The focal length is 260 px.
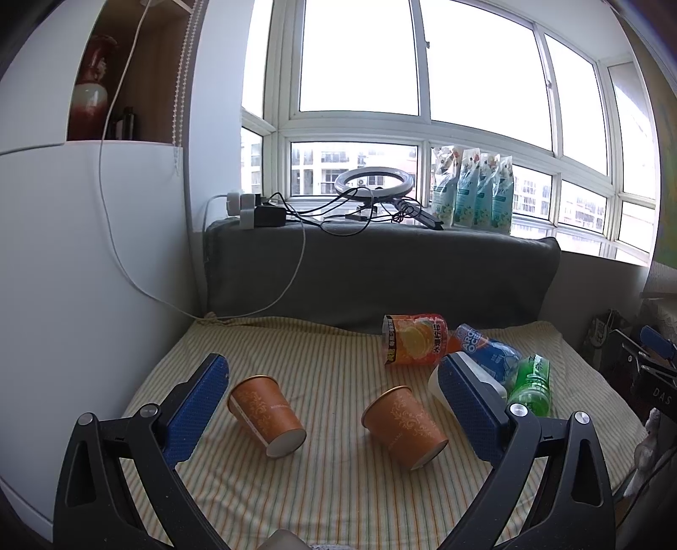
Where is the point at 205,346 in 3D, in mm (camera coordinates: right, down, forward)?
(-232, 119, 422)

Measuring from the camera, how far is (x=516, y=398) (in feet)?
0.80

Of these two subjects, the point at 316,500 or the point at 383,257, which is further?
the point at 383,257

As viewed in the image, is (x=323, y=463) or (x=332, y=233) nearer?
(x=323, y=463)

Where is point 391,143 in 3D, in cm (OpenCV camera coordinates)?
(27.2, -65.3, 109.1)

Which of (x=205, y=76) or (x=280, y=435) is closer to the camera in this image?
(x=280, y=435)

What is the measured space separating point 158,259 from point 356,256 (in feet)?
1.26

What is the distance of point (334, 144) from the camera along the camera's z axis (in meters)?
1.14

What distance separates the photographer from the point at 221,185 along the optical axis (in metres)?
0.62

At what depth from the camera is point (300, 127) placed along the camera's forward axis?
106.4 cm

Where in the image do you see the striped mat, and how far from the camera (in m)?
(338,486), 0.205 m

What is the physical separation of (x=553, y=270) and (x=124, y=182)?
89.6 centimetres

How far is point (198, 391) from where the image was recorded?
8.1 cm

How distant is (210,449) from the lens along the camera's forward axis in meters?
0.23

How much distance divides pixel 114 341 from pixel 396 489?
438 mm

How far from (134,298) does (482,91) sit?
164.7 centimetres

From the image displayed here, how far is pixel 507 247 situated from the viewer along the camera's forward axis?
0.47 m

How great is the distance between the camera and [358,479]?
0.699ft
